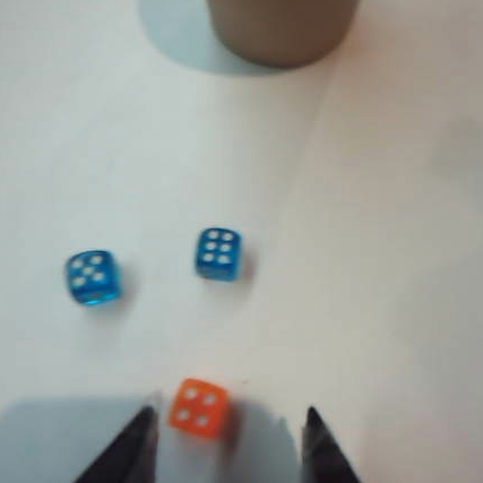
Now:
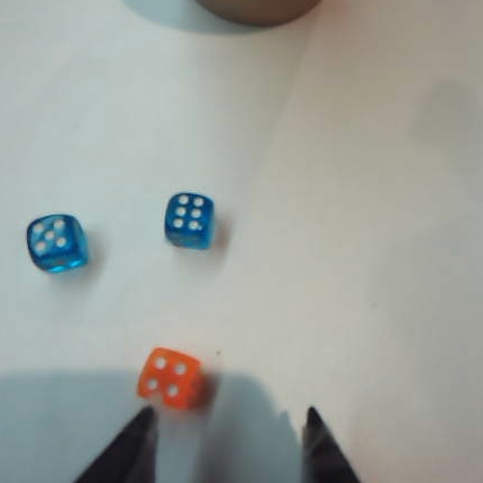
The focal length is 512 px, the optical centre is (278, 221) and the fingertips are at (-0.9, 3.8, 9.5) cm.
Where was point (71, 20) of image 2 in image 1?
[105, 66]
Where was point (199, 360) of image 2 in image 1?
[227, 390]
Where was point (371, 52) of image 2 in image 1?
[390, 91]
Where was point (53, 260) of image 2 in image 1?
[89, 294]
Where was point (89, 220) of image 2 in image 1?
[124, 255]
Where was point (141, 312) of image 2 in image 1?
[172, 343]
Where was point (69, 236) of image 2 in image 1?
[105, 271]
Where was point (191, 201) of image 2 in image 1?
[221, 236]
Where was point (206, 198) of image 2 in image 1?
[234, 233]
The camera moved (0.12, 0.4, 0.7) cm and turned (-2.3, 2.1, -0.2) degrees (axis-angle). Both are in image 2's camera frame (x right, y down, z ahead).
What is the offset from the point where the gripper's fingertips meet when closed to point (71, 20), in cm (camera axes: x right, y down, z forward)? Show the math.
Match in image 1: (105, 66)
Lens distortion: small
Corrected for the turn = (105, 66) rotated by (2.3, -2.1, 0.2) degrees = (82, 40)
Shift in y = 40 − 20 = 20 px
Pixels from centre = 40 − 221 = -181 px
Depth = (focal length × move down − pixels from centre × move ahead) / shift = (512 × 0.4 − (-181) × 0.7) / 20 = (204.8 − (-126.7)) / 20 = 331.5 / 20 = 16.6 cm
Right of the camera = (x − centre x) × depth / focal length = (71 − 278) × 16.6 / 512 = -6.7 cm
Down from the camera = (y − centre y) × depth / focal length = (20 − 221) × 16.6 / 512 = -6.5 cm
From the fingertips = (right, down, depth) − fingertips = (-6.7, -6.5, 16.6) − (-0.9, 3.8, 9.5) = (-5.8, -10.3, 7.1) cm
Between the fingers? no
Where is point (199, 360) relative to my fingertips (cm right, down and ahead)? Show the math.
Match in image 1: (227, 390)
Lens distortion: small
Corrected for the turn = (227, 390) rotated by (2.3, -2.1, 0.2) degrees = (208, 368)
Shift in x = 208 − 199 = 9 px, too small to triangulate
Depth by eye ≈ 13.1 cm
Right of the camera = (x − centre x) × depth / focal length = (199 − 278) × 13.1 / 512 = -2.0 cm
Down from the camera = (y − centre y) × depth / focal length = (360 − 221) × 13.1 / 512 = 3.6 cm
From the fingertips = (right, down, depth) − fingertips = (-2.0, 3.6, 13.1) − (-0.9, 3.8, 9.5) = (-1.1, -0.2, 3.6) cm
Between the fingers? no
